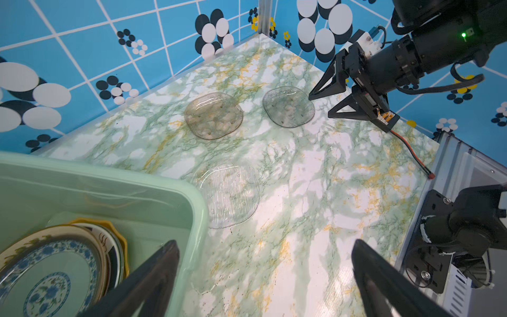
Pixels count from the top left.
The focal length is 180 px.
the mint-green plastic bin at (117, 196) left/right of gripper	left
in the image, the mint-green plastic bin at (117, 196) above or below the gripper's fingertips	above
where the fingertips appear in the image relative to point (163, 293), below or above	above
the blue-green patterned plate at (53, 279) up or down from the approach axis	down
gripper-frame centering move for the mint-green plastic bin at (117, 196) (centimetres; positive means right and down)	(-19.1, 7.0)
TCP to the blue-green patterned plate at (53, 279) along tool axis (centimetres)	9.0
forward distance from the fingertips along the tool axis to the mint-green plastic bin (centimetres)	12.0
